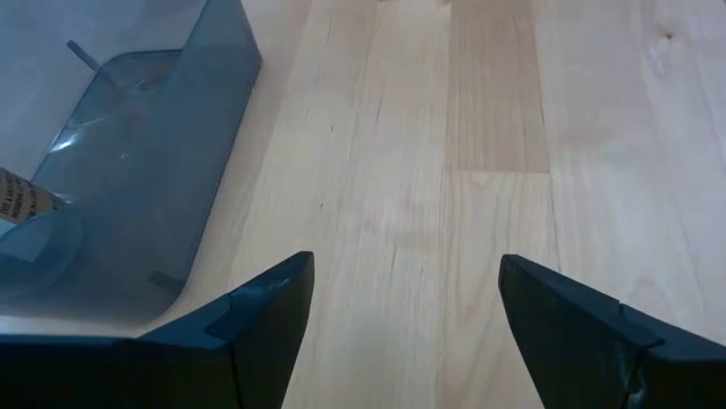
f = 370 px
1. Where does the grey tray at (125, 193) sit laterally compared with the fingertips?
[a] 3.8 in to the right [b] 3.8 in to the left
b
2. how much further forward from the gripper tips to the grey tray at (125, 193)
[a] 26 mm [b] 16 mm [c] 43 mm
a
